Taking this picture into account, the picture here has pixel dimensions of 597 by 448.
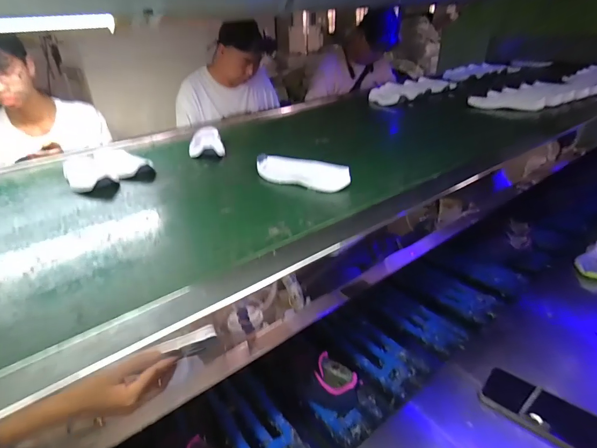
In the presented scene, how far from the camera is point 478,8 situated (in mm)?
1766

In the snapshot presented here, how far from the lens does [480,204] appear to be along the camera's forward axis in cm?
103.6

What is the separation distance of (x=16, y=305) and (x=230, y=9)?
1.441 meters

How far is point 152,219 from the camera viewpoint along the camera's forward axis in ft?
1.536

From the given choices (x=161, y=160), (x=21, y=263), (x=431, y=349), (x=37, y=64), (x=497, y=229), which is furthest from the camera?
(x=37, y=64)

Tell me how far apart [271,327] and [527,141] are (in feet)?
2.322

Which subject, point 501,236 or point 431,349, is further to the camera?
point 501,236

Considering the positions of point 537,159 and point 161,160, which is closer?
point 161,160

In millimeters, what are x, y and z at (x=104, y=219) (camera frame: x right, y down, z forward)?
(-279, -6, 473)

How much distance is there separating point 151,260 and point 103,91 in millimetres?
1455

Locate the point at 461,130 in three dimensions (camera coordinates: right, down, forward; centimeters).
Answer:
(44.4, -25.8, 99.3)

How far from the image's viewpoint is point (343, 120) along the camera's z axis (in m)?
1.337

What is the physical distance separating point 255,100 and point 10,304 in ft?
4.959

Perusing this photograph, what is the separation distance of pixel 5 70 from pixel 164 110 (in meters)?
0.690

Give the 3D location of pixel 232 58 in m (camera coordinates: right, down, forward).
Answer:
(-0.284, -0.705, 1.450)

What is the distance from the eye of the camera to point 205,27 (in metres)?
1.421

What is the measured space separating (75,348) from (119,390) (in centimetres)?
15.9

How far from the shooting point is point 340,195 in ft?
1.738

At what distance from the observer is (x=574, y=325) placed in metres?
0.955

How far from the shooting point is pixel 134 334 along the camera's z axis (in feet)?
0.884

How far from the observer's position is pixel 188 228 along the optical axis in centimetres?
44.3

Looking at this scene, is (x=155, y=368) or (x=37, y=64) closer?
(x=155, y=368)

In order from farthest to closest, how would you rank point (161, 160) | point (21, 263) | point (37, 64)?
1. point (37, 64)
2. point (161, 160)
3. point (21, 263)
